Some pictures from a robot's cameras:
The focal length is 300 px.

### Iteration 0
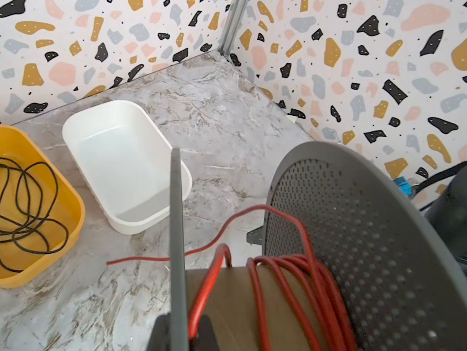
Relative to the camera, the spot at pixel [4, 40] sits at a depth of 17.4 inches.
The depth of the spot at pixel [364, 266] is 4.2 inches.

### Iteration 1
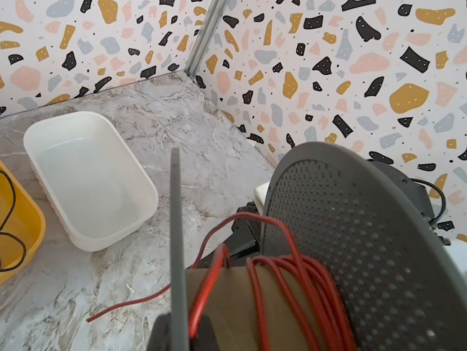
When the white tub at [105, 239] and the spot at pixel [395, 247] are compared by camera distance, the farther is the white tub at [105, 239].
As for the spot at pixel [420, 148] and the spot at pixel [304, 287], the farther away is the spot at pixel [420, 148].
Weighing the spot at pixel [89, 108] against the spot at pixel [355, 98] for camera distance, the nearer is the spot at pixel [89, 108].
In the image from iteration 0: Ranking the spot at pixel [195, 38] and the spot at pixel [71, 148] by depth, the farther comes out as the spot at pixel [195, 38].

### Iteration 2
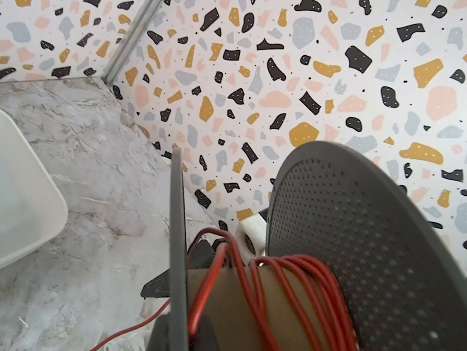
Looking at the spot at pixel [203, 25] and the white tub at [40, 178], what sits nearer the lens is the white tub at [40, 178].
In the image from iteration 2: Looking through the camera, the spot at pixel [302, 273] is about 5.1 inches away.
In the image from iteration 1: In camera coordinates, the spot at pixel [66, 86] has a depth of 24.4 inches.
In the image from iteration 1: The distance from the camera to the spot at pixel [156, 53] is 30.7 inches.
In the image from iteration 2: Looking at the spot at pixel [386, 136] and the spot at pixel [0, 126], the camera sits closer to the spot at pixel [0, 126].
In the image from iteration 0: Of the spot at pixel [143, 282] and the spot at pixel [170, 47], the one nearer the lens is the spot at pixel [143, 282].
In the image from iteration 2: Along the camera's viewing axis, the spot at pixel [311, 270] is 5.1 inches out.
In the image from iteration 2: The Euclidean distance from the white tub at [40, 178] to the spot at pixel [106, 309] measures 8.8 inches.
